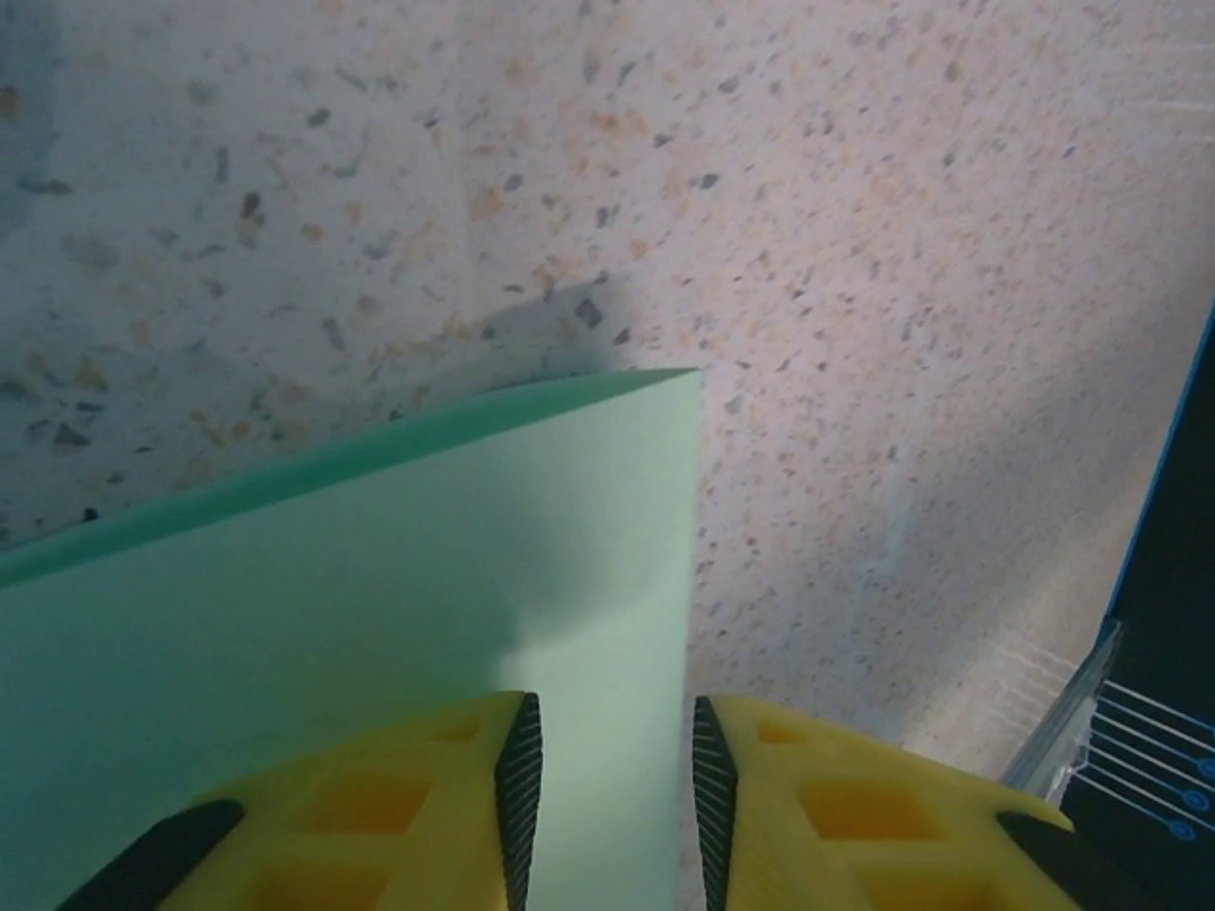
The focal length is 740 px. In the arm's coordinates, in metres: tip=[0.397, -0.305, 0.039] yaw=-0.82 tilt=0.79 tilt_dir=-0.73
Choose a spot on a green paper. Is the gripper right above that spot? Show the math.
Green paper: pixel (496, 541)
Going straight down, the gripper lands at: (512, 648)
Offset right in the image ≈ -0.001 m
Offset up in the image ≈ 0.019 m
Image right, in the arm's axes = (cos(yaw), sin(yaw)) = (cos(-0.82), sin(-0.82)) = (0.682, -0.731)
Image up, in the arm's axes = (-sin(yaw), cos(yaw)) = (0.731, 0.682)
Move = offset right * image right + offset up * image up = -0.001 * (0.682, -0.731) + 0.019 * (0.731, 0.682) = (0.013, 0.014) m
Goal = tip + move = (0.397, -0.305) + (0.013, 0.014) = (0.410, -0.291) m
Length of the move = sqrt(0.013^2 + 0.014^2) = 0.019 m
Lined up (within 0.02 m)? 0.019 < 0.02, so yes
